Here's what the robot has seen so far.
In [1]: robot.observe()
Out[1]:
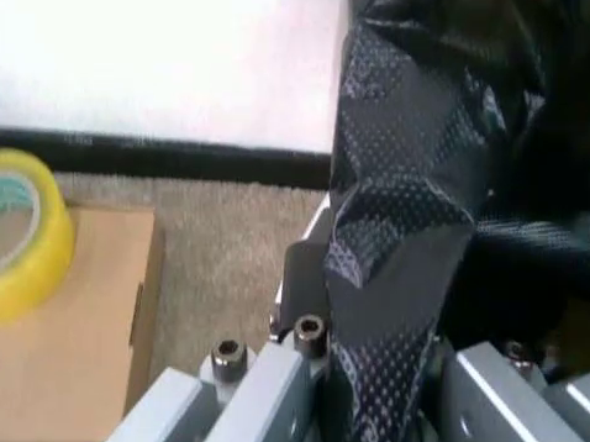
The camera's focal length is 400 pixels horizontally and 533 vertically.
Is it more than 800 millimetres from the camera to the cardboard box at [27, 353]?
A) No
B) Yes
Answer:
A) No
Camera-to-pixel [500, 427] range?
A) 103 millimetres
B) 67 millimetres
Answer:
B) 67 millimetres
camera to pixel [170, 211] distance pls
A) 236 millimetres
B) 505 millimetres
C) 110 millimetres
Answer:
B) 505 millimetres
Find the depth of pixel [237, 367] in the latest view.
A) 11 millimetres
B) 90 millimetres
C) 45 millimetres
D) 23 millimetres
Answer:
B) 90 millimetres
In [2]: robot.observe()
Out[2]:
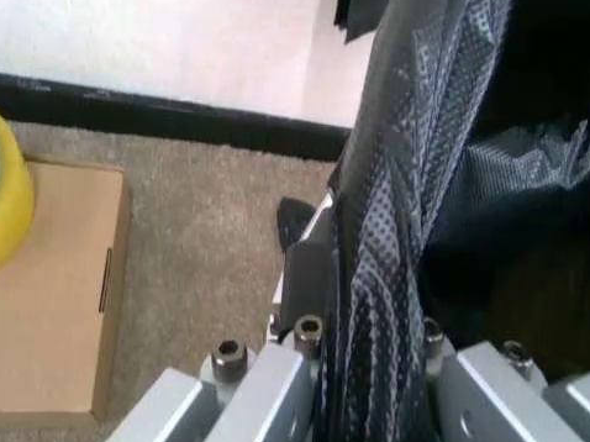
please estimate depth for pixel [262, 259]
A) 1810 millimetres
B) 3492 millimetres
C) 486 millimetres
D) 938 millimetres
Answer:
C) 486 millimetres
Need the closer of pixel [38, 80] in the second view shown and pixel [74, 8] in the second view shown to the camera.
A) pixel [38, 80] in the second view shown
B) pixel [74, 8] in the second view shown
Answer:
B) pixel [74, 8] in the second view shown
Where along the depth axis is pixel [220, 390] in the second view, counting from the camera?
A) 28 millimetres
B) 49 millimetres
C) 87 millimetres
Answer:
C) 87 millimetres
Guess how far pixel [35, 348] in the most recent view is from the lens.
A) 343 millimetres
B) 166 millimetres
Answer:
A) 343 millimetres
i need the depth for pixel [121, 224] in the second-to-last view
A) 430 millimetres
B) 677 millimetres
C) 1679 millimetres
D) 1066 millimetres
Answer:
A) 430 millimetres
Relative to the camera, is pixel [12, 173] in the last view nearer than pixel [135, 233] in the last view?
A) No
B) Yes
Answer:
B) Yes
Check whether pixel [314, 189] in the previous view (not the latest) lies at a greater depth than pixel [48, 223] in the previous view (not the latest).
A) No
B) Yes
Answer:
B) Yes
